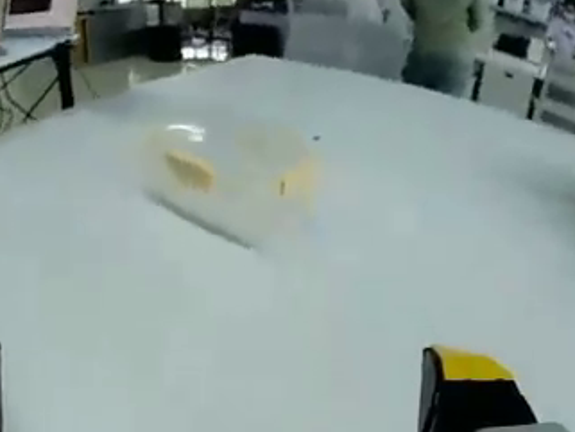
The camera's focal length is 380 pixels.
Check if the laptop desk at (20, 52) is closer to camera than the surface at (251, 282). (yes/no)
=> No
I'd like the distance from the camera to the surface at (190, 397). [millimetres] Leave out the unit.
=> 225
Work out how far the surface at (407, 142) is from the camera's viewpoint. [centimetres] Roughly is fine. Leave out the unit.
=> 64
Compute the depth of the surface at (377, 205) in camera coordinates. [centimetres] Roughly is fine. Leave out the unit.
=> 45
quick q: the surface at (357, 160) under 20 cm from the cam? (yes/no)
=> No
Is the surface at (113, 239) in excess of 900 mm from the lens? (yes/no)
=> No
